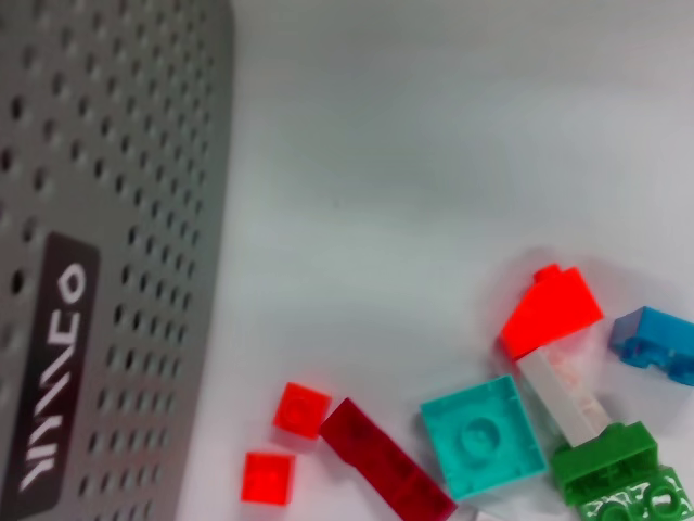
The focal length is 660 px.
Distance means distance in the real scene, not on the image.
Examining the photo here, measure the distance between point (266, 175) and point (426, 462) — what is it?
12.0 cm

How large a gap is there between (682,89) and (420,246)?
0.360 feet

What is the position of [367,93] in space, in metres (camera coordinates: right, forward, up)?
(0.010, 0.254, 0.066)

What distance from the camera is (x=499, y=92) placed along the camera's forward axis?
0.814 ft

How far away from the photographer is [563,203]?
23.6 cm

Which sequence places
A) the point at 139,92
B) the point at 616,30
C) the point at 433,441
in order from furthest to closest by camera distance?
the point at 616,30, the point at 433,441, the point at 139,92

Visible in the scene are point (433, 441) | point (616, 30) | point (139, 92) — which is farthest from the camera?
point (616, 30)

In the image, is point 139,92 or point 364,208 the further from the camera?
point 364,208

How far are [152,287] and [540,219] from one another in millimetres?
136

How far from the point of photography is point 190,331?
0.210m

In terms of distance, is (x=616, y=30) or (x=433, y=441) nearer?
(x=433, y=441)

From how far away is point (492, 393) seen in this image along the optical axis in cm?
21.6

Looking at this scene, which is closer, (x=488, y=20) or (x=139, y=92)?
(x=139, y=92)

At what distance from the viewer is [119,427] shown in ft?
0.557

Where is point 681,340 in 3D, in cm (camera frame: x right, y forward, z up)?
(9.8, 19.2, -2.2)

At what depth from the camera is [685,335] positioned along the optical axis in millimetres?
192

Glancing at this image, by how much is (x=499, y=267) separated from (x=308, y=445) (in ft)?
0.300

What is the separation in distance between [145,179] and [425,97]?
12.1 cm

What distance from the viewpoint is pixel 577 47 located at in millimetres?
248

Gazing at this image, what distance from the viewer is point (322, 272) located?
24.1 cm

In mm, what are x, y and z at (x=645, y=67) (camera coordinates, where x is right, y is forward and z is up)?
(111, 243, 72)

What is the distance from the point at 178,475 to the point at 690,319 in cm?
17.6

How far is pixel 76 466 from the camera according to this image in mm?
151
